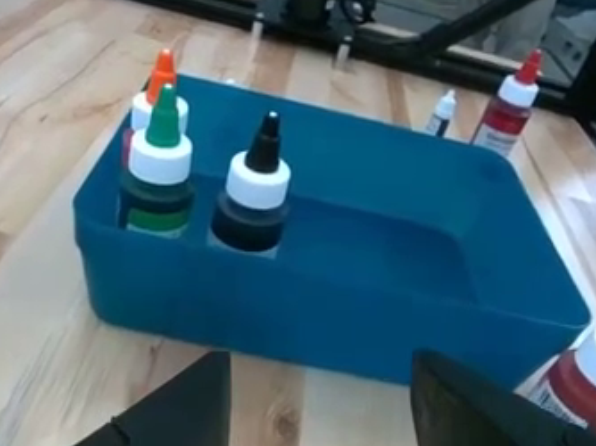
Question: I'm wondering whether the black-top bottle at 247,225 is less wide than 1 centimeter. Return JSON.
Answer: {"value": false}

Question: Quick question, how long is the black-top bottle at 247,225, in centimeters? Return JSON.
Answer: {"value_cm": 5.9}

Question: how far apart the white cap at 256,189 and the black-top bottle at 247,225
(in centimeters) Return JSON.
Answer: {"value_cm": 1.7}

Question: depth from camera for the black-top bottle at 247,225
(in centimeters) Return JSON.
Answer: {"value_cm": 25.8}

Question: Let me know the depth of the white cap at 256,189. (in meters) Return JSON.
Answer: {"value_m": 0.250}

